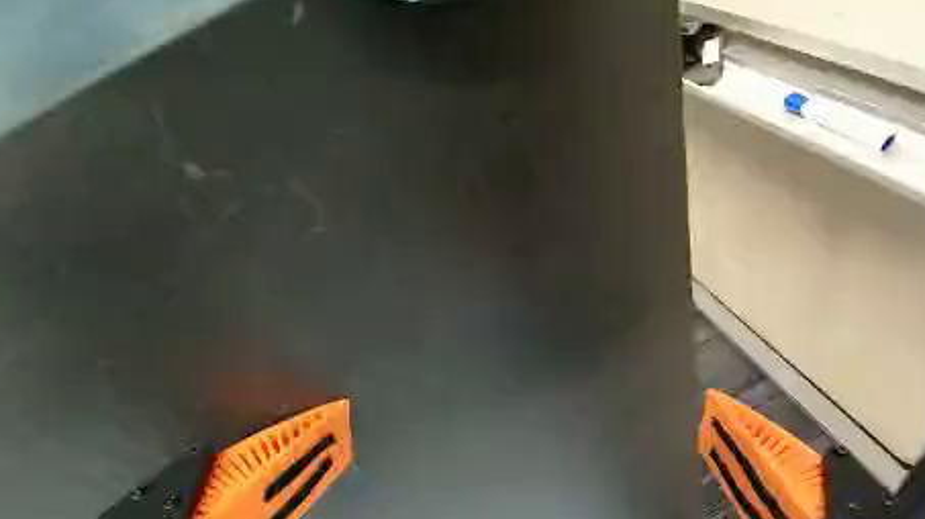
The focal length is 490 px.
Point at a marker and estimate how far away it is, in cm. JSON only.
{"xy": [842, 119], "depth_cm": 50.0}
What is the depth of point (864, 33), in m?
0.478
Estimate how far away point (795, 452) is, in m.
0.141
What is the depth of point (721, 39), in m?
0.630
